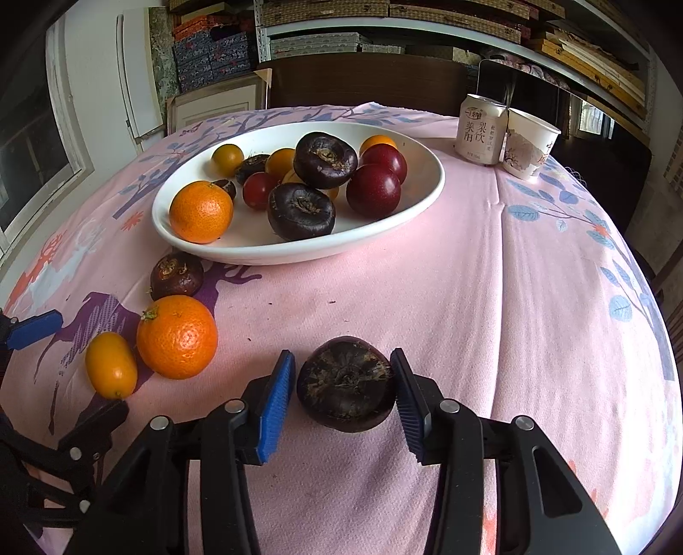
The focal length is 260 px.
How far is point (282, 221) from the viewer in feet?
0.477

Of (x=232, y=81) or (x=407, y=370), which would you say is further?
(x=232, y=81)

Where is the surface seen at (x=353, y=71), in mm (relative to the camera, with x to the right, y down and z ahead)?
(39, -884, 786)

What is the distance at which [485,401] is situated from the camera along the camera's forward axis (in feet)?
0.350

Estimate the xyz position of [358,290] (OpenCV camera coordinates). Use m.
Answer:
(0.009, 0.000, 0.156)

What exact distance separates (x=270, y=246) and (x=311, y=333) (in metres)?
0.049

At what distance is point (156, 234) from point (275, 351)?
7.12 inches

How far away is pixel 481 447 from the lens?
5.5 cm

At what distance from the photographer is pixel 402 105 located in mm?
845

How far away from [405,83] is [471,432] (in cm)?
113.2

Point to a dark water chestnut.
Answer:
(346, 384)

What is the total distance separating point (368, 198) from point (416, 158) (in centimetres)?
10.3

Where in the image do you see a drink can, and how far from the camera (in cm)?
(481, 131), 24.6 cm

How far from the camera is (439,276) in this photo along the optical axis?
160 mm

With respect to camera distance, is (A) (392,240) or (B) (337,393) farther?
(A) (392,240)

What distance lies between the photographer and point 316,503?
0.272 ft

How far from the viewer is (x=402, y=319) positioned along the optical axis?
14.1cm

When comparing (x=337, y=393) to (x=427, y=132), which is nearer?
(x=337, y=393)

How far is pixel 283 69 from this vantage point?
819mm

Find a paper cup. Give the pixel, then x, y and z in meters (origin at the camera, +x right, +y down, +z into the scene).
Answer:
(529,143), at (0.221, -0.175, 0.216)
